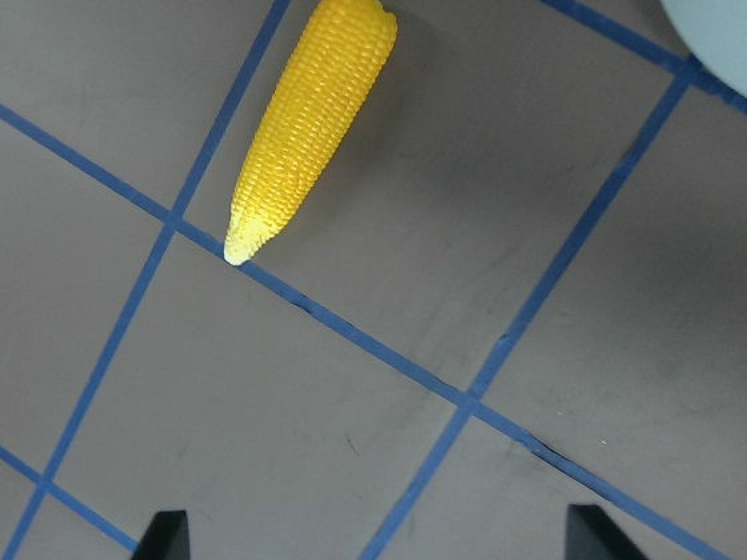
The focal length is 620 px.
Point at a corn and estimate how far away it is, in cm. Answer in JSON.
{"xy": [344, 44], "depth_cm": 35.3}
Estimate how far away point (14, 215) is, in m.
0.462
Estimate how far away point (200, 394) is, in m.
0.449
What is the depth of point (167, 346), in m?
0.450
